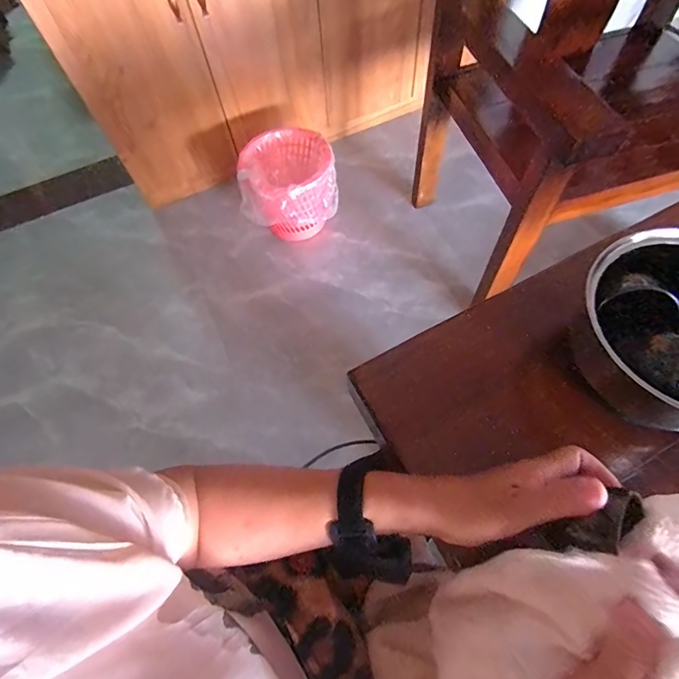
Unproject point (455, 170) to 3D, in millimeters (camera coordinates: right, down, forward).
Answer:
(437, -638, 1518)

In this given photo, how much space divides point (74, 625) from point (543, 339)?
408mm

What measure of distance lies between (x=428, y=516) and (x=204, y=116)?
1.368 metres

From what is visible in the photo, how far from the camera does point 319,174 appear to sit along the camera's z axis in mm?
1156

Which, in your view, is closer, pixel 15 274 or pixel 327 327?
pixel 327 327

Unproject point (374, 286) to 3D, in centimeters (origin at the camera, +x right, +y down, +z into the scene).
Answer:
(10.8, -16.5, 125.7)

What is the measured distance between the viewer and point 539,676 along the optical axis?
0.254 meters

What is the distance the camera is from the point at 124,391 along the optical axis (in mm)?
1162

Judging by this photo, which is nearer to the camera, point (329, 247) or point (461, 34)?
point (461, 34)

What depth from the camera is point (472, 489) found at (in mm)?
291

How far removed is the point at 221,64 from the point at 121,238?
654mm

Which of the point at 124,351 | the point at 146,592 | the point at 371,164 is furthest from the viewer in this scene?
the point at 371,164

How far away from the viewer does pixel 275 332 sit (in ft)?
3.908

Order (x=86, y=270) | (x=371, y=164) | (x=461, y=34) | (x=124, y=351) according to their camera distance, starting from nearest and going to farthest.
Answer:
(x=461, y=34)
(x=124, y=351)
(x=86, y=270)
(x=371, y=164)

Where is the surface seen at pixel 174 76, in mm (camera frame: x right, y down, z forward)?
(-476, -756, 1159)

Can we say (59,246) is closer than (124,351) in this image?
No

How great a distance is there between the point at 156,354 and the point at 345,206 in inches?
30.77

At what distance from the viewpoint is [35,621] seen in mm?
170

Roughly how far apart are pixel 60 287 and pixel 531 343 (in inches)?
57.31

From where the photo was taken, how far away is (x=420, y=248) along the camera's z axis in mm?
1319

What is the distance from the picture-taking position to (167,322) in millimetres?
1249

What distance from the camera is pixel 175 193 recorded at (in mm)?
1438

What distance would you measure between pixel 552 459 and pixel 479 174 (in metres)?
1.438
